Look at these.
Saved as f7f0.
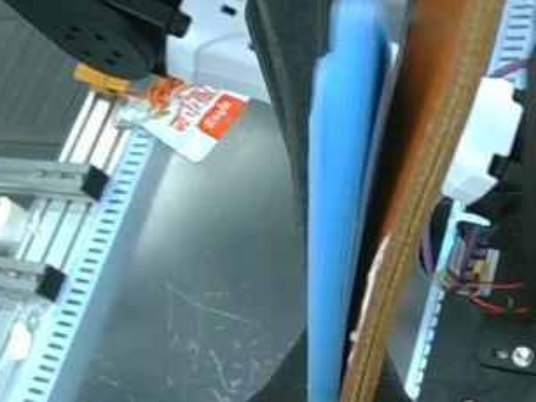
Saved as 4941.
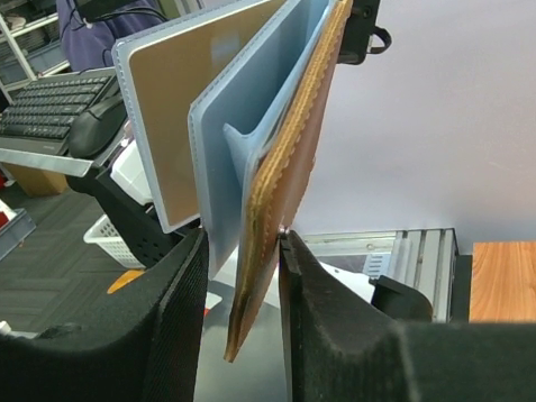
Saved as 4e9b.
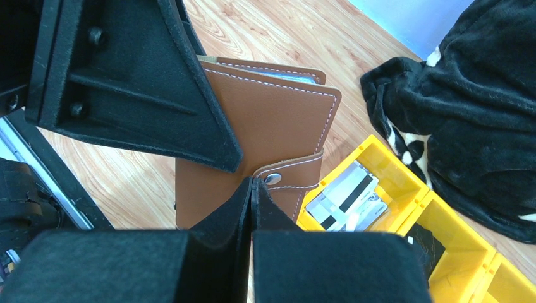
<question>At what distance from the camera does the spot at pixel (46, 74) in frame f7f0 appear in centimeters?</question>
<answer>244.0</answer>
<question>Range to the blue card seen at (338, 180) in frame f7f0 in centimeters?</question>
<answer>8.3</answer>
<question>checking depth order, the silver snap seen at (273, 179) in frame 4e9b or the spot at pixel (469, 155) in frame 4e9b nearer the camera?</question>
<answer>silver snap seen at (273, 179) in frame 4e9b</answer>
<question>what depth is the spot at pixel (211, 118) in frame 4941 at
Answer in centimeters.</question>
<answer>11.0</answer>
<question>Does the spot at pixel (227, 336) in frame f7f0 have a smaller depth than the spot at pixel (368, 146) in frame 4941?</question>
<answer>Yes</answer>
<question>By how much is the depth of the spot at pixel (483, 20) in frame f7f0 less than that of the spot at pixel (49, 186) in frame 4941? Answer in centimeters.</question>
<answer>382.8</answer>
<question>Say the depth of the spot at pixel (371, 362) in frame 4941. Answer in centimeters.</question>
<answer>4.2</answer>
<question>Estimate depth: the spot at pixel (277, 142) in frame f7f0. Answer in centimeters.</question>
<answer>70.7</answer>
